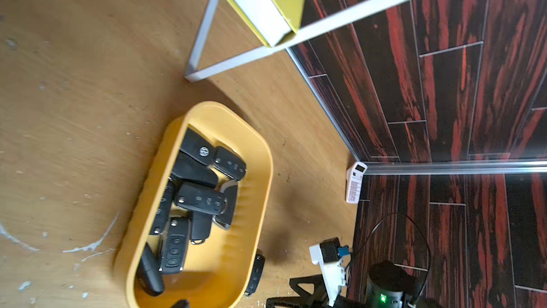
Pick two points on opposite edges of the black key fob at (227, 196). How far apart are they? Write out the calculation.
Real size: about 7.4 cm
Opposite edges: (220, 226), (232, 180)
Size in pixels = sqrt((232 - 220)^2 + (226 - 180)^2) = 48 px
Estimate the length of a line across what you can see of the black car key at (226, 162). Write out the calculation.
Real size: about 6.2 cm
Opposite edges: (214, 155), (245, 173)
Size in pixels = sqrt((245 - 214)^2 + (173 - 155)^2) = 36 px
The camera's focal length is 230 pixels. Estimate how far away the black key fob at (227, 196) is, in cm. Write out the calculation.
Depth = focal length * real size / size in pixels = 230 * 7.4 / 48 = 35.5 cm
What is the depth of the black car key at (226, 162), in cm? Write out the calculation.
Depth = focal length * real size / size in pixels = 230 * 6.2 / 36 = 39.6 cm
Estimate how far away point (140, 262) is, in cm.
25.7
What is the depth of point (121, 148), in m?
0.27
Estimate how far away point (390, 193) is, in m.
0.94
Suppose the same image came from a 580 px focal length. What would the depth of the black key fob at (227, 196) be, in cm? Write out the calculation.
Depth = focal length * real size / size in pixels = 580 * 7.4 / 48 = 89.4 cm
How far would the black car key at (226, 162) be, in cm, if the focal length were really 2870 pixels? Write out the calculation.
Depth = focal length * real size / size in pixels = 2870 * 6.2 / 36 = 494.3 cm
